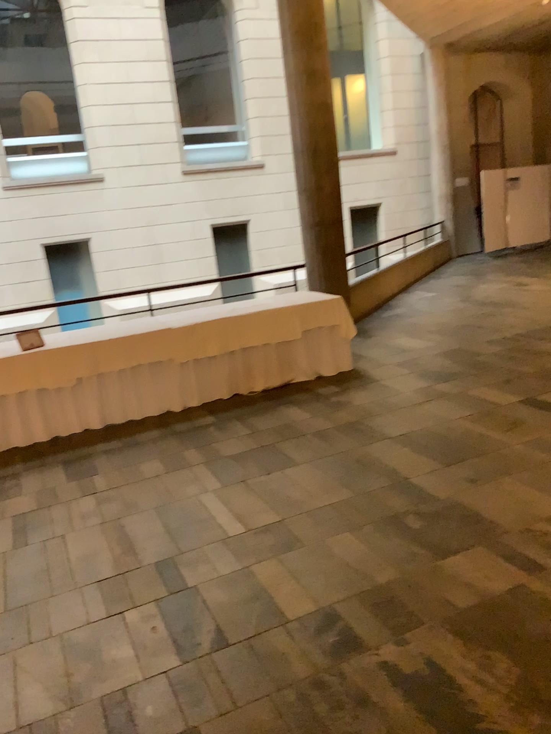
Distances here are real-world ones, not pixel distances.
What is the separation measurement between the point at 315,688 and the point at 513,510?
1.45 meters

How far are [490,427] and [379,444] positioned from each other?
0.76 m

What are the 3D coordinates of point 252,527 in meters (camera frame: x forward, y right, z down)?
(3.16, -0.11, 0.87)

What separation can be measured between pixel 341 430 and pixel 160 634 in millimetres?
2259

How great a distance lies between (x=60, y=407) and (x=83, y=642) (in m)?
2.83

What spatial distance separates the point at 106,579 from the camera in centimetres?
283

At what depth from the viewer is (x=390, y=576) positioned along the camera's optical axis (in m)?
2.60

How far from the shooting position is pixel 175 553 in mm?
2990

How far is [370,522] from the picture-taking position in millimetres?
3064

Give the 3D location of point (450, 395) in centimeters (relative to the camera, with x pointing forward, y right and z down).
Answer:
(478, 138, 29)

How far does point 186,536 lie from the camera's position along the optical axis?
10.3 feet

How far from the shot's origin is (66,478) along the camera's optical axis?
4113 millimetres

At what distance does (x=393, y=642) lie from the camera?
2.21 m

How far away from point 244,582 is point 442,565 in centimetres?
86

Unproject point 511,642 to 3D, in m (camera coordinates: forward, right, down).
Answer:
(2.13, 0.82, 0.99)

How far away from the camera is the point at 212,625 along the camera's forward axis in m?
2.43

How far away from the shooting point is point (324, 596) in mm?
2527

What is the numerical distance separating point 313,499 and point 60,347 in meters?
2.65
